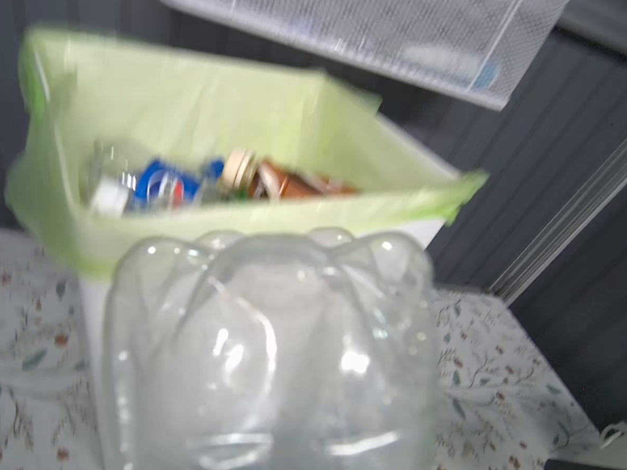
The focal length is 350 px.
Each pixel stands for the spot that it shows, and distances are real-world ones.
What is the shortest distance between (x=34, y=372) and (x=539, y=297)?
2.992ft

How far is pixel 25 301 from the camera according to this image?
1.356 feet

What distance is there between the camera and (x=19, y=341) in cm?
37.4

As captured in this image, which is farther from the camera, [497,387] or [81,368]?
[497,387]

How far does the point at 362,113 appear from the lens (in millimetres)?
371

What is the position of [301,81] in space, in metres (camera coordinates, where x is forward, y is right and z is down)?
(0.402, -0.016, -0.154)

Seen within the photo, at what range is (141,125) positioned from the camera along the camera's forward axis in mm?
320

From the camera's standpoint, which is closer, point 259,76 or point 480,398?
point 259,76

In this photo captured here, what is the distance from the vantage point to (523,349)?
2.341ft

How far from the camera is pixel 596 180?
735 millimetres

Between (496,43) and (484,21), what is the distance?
0.025 m

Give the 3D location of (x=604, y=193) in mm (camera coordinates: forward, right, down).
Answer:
(730, 517, -65)

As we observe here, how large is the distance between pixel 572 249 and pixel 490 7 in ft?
1.833

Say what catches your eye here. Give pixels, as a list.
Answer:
- bottle (269, 389)

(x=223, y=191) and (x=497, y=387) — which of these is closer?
(x=223, y=191)

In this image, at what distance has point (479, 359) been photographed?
2.128ft

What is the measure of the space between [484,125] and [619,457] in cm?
45.6

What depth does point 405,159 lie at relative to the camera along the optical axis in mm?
334
